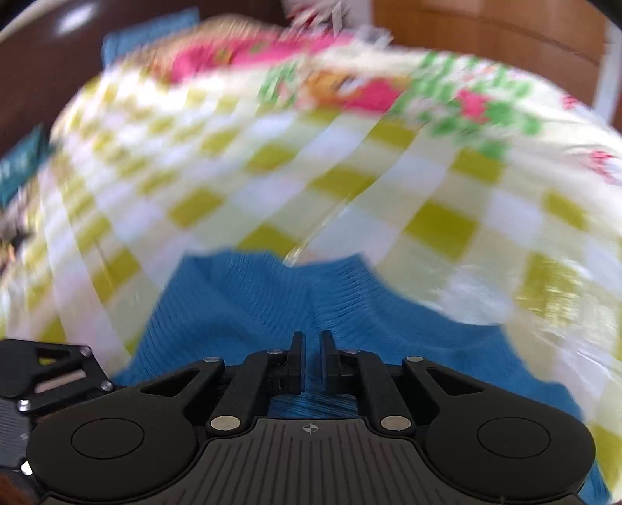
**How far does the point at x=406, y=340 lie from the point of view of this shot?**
It's about 7.0 in away.

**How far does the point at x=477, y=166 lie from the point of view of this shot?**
It's about 10.6 in away.

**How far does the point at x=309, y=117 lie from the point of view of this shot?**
It's about 15.0 in away.

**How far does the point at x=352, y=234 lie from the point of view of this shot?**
It's about 9.6 in away.

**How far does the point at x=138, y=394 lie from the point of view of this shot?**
It's about 2.4 in away.

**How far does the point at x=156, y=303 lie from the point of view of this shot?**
It's about 8.0 in away.

